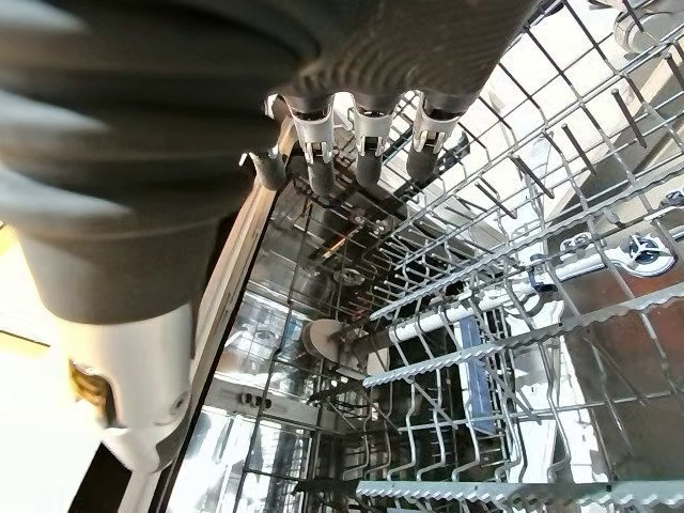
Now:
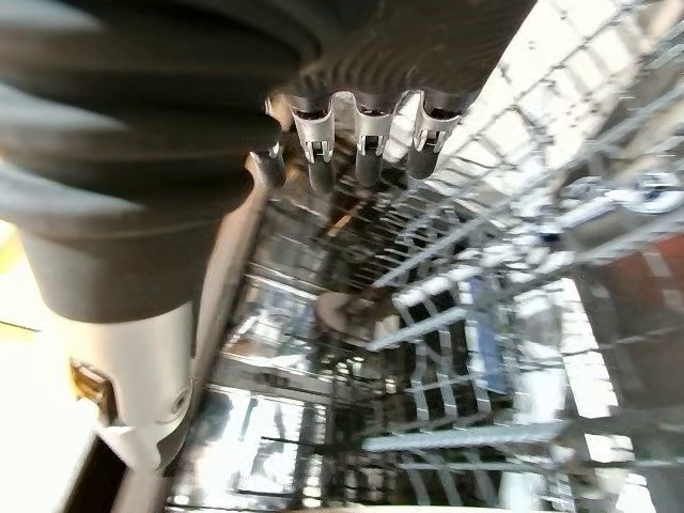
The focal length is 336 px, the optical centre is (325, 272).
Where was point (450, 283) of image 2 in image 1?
[445, 321]
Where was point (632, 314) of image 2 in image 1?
[623, 374]
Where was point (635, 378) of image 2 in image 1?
[624, 439]
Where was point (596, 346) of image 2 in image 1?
[587, 403]
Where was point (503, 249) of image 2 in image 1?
[499, 294]
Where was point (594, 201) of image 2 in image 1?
[588, 257]
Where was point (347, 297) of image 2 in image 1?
[341, 325]
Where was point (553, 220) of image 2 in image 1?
[547, 270]
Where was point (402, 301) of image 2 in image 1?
[397, 335]
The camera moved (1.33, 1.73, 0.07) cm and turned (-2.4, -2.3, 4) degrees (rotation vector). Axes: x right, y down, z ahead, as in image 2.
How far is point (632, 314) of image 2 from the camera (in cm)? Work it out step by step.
In image 1: (623, 374)
Lens distortion: small
Corrected for the turn = (623, 374) rotated by (2.4, 2.3, -4) degrees = (651, 340)
Parallax in y = 340 − 314 = 26 px
Pixels from centre = 340 − 272 = 68 px
Depth = (focal length × move down − pixels from centre × move ahead) ÷ parallax = (336 × 1.73 − 68 × 0.07) ÷ 26 = (581.28 − 4.76) ÷ 26 = 576.52 ÷ 26 = 22.2 cm
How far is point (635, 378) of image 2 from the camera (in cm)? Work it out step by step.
In image 1: (624, 439)
Lens distortion: small
Corrected for the turn = (624, 439) rotated by (2.4, 2.3, -4) degrees = (654, 406)
Parallax in y = 406 − 378 = 28 px
Pixels from centre = 406 − 272 = 134 px
Depth = (focal length × move down − pixels from centre × move ahead) ÷ parallax = (336 × 1.73 − 134 × 0.07) ÷ 28 = (581.28 − 9.38) ÷ 28 = 571.9 ÷ 28 = 20.4 cm
